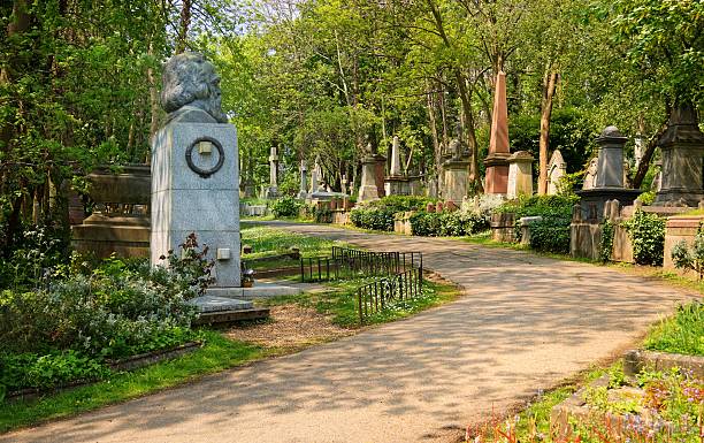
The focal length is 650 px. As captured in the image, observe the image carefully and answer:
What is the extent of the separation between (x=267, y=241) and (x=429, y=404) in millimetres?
18350

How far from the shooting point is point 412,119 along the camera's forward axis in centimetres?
5044

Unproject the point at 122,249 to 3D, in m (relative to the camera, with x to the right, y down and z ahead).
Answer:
(-5.33, 0.64, 15.20)

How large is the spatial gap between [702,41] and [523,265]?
1033 cm

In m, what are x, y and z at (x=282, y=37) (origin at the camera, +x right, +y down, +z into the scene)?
(-4.83, -12.78, 45.44)

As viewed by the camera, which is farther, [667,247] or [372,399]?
[667,247]

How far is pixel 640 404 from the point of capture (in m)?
4.34

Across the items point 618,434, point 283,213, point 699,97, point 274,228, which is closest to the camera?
point 618,434

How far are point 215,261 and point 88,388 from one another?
187 inches

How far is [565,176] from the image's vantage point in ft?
91.7

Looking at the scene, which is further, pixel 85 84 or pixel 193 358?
pixel 85 84

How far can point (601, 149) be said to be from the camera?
1772 centimetres

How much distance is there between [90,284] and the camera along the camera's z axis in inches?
317

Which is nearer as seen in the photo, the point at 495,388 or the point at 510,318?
the point at 495,388

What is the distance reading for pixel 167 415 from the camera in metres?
5.45

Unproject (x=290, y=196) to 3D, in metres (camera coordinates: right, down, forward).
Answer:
(-5.11, -2.10, 54.31)

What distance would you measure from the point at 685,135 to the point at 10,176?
17477mm

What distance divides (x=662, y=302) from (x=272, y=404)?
22.8 feet

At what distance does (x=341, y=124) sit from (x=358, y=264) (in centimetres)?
3147

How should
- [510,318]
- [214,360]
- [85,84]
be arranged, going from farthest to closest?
[85,84], [510,318], [214,360]

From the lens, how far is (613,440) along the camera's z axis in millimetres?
3762

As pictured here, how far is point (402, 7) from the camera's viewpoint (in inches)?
1104

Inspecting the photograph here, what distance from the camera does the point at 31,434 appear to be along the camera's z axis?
5.18 meters
